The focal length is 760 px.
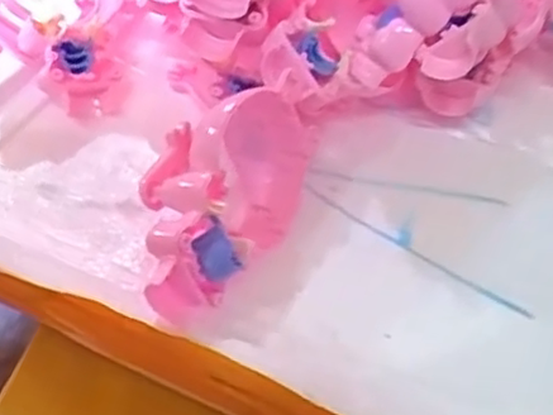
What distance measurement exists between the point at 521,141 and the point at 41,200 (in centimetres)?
21.8

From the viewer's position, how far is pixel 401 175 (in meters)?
0.331

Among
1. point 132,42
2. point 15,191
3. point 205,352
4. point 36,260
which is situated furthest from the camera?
point 132,42

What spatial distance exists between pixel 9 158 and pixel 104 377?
0.339ft

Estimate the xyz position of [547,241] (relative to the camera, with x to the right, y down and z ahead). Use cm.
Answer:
(10.9, 1.4, 31.0)

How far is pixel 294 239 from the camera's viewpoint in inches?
11.71

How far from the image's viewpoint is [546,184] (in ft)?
1.108

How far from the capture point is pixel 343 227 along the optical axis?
30.9cm

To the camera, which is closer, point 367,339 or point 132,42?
point 367,339

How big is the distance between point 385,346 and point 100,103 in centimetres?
16.9

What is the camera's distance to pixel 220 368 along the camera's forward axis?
242mm

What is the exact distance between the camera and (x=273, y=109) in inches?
11.41

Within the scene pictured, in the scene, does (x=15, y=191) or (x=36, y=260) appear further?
(x=15, y=191)

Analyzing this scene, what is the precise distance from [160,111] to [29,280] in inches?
4.58

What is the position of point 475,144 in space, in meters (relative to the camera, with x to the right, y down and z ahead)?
(0.091, -0.029, 0.352)

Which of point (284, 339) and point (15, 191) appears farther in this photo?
point (15, 191)

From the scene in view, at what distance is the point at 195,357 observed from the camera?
0.800ft

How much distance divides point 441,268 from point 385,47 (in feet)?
0.322

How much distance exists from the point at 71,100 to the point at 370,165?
13.5 centimetres

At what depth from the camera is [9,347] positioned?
1.201 ft

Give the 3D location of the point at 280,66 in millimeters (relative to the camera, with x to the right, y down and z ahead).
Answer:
(1, -55, 296)

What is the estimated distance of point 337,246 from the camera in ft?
0.991

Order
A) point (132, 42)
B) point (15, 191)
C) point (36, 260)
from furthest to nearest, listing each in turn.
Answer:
point (132, 42)
point (15, 191)
point (36, 260)
